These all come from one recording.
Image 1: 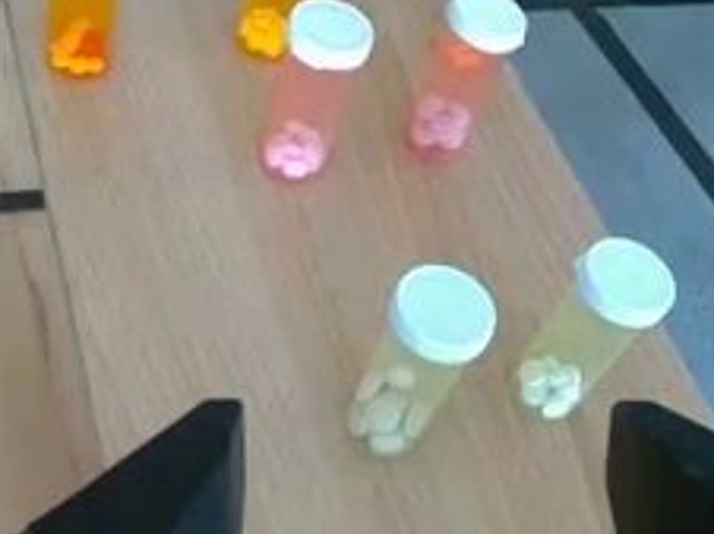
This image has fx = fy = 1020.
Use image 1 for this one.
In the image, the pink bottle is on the right.
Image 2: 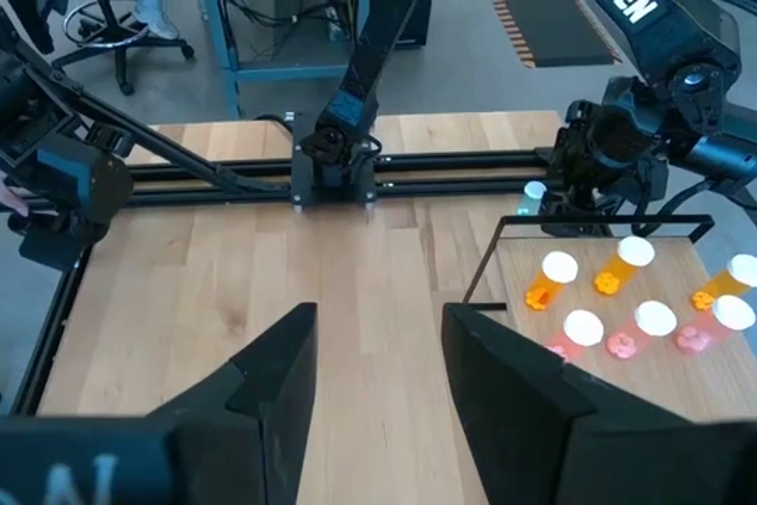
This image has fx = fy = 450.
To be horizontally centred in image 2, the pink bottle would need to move left.
